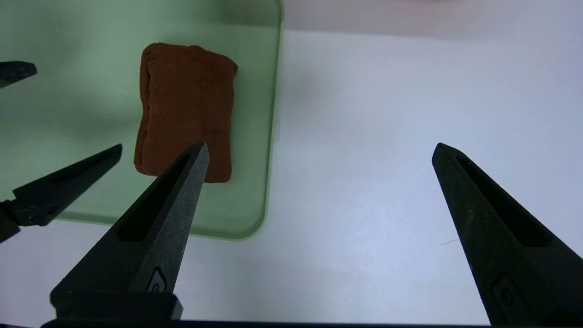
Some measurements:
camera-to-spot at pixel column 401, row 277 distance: 12.5 inches
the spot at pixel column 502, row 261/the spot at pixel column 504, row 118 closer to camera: the spot at pixel column 502, row 261
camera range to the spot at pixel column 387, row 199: 12.4 inches
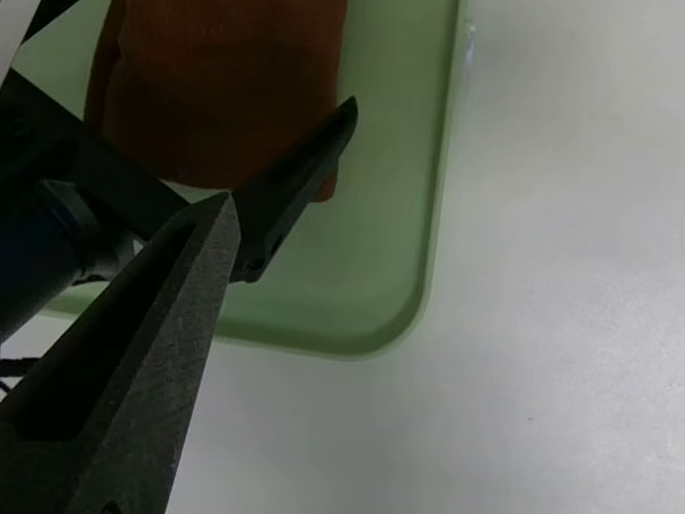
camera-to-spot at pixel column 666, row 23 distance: 10.6 inches
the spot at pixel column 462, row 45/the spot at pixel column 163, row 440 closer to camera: the spot at pixel column 163, row 440
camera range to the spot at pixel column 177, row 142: 10.3 inches
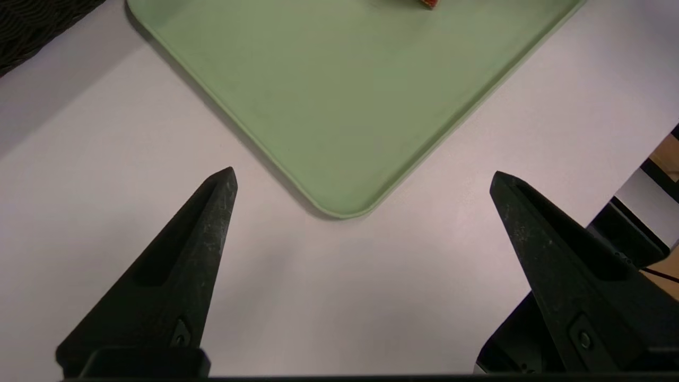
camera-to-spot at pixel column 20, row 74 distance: 10.5 inches
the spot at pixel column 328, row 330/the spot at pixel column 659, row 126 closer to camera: the spot at pixel column 328, row 330
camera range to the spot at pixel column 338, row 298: 10.5 inches
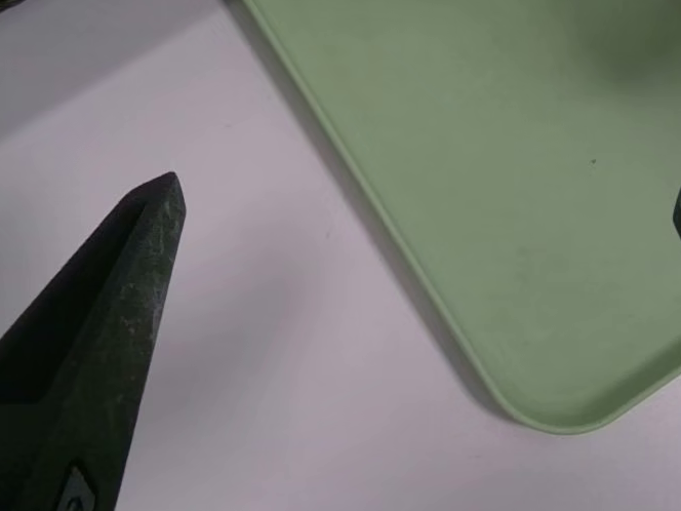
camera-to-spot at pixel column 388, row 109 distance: 10.6 inches
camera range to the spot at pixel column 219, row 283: 10.6 inches
